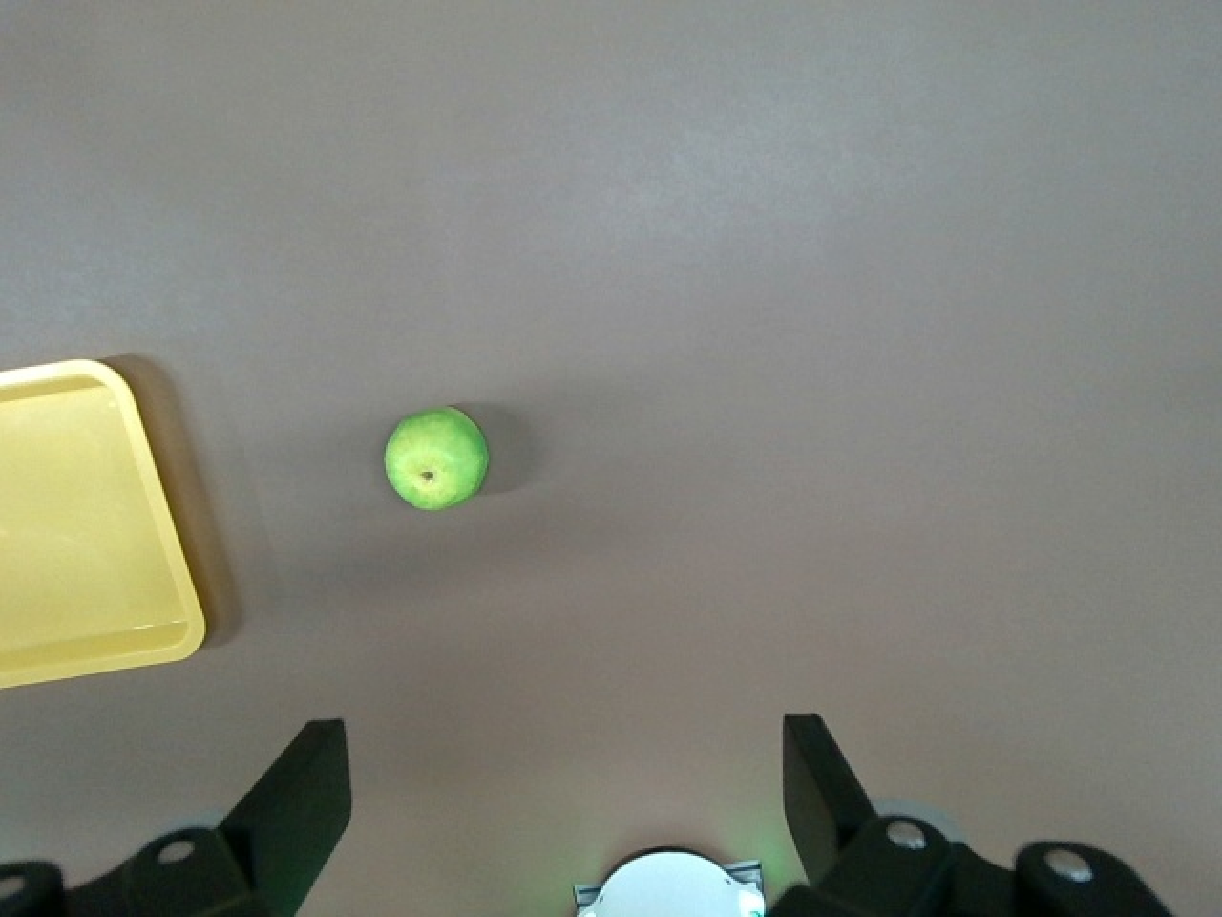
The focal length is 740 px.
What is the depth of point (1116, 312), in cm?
59.2
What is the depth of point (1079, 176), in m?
0.566
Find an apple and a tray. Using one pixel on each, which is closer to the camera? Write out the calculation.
Apple: pixel (434, 447), depth ≈ 55.1 cm
Tray: pixel (100, 597), depth ≈ 65.1 cm
Comparison: 55.1 < 65.1
Closer: apple
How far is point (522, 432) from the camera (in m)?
0.617
